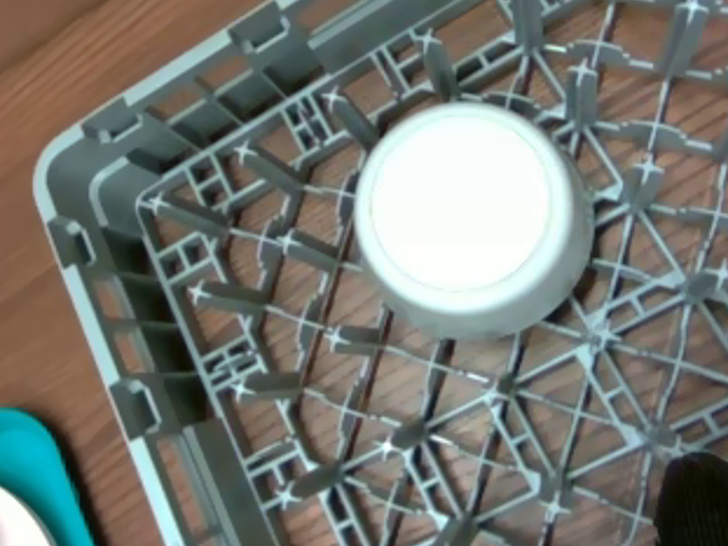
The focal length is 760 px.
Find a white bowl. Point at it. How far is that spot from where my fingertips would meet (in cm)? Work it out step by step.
Where the fingertips would meet: at (300, 491), depth ≈ 9.5 cm
White bowl: at (474, 202), depth ≈ 33.9 cm
Forward = object depth − fingertip depth = 33.9 − 9.5 = 24.4 cm
Right of the fingertips ≈ 7.7 cm
Down from the fingertips ≈ -3.9 cm
Total distance = √(forward² + right² + down²) = √(24.4² + 7.7² + (-3.9)²) = 25.9 cm
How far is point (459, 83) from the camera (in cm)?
43.6
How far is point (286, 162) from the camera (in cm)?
46.5
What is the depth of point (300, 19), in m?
0.406
